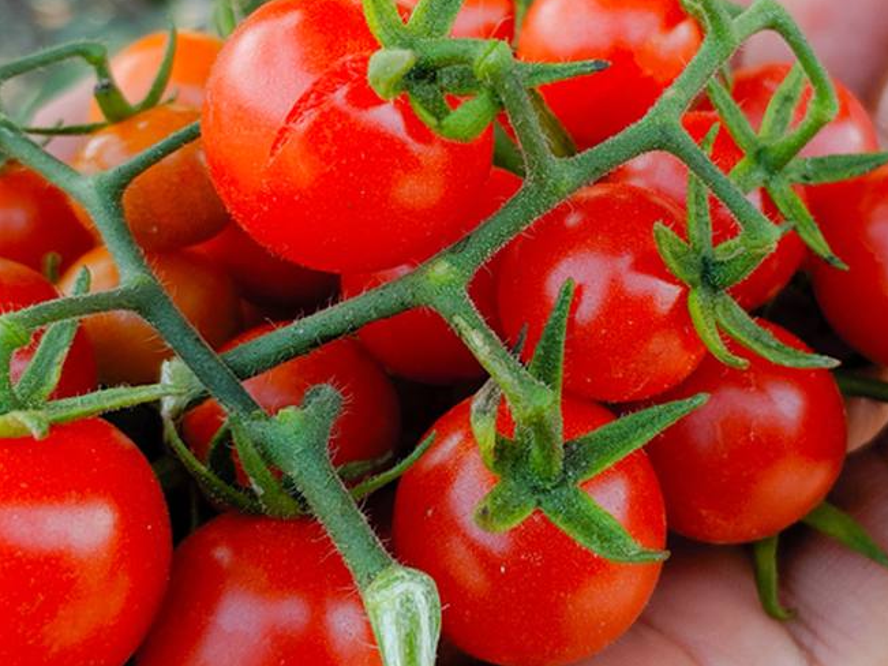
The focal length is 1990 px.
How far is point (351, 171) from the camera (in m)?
0.150
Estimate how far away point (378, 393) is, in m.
0.182
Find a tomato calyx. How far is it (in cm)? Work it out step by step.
Location: (558, 459)
Endpoints: (562, 285), (604, 558)
Size in pixels = √((604 − 562)² + (558 − 285)²) = 276 px
Real size ≈ 2.1 cm
Depth = focal length × real size ÷ size in pixels = 1990 × 2.1 ÷ 276 = 15.1 cm
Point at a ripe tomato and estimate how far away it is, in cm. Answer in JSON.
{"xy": [12, 562], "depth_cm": 15.2}
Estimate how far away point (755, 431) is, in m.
0.174
